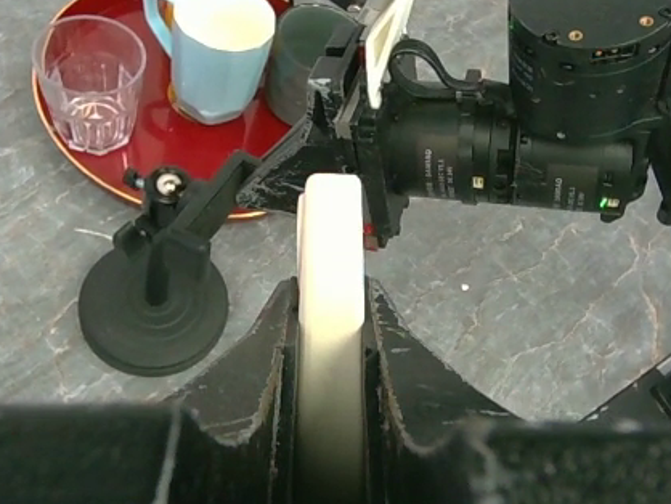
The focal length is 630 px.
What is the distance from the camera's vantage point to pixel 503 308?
0.58 metres

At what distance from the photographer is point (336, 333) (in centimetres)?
11.1

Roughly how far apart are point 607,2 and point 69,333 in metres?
0.42

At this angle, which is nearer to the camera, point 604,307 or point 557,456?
point 557,456

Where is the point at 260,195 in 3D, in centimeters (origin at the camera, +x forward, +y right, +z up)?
(35.3, -4.2, 3.2)

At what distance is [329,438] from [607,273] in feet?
1.99

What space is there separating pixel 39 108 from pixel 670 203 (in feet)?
1.57

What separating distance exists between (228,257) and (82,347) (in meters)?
0.13

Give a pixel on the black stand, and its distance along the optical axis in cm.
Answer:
[153,304], 47.7 cm

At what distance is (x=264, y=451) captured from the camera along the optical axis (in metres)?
0.06

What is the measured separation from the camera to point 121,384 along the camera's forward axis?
464mm

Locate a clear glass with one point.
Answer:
(89, 82)

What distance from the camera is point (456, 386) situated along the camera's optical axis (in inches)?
3.46

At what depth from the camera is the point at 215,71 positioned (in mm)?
507

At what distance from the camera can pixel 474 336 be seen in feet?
1.85

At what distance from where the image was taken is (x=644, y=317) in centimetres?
62.8

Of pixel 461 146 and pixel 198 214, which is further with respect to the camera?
pixel 198 214

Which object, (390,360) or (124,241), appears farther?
(124,241)

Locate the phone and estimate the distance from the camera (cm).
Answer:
(333,249), 12.0 cm

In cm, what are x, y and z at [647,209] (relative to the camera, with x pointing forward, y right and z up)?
(70.2, 35.3, 4.8)
